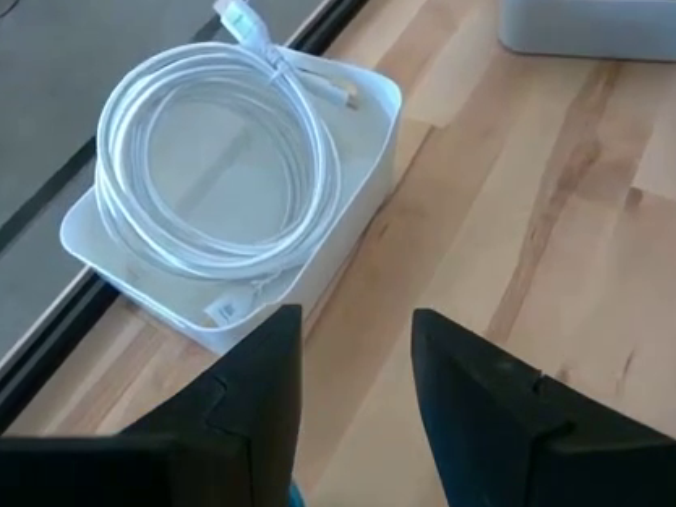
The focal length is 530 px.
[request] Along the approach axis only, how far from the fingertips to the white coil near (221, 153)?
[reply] 29.8 cm
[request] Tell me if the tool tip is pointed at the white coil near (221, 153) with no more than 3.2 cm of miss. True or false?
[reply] false
